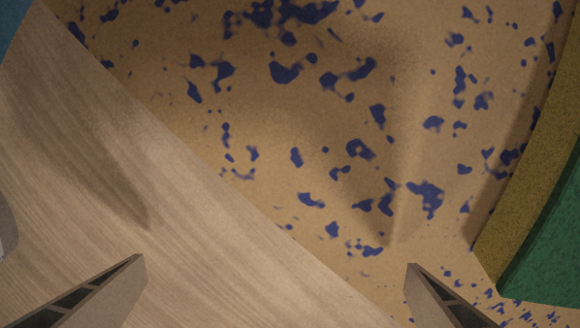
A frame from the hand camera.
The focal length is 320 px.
Question: does the camera sit more than 20 cm from the spot at pixel column 486, row 132
Write 1 for yes and 0 for no.
Answer: 0

Question: what is distance of the spot at pixel column 326, row 305 to the camera
(in cm) Leave out the unit.
Answer: 13

Question: The spot at pixel column 310, row 58 — depth? (in cm) Leave out the unit.
Answer: 10

Question: Based on this photo, what's the distance between the spot at pixel column 486, row 132 and the spot at pixel column 310, row 58? (in cm) Leave out the unit.
Answer: 7

Question: How far apart, point to point, are the spot at pixel column 326, row 305 and the spot at pixel column 85, row 230? (in cm) Leave out the unit.
Answer: 12

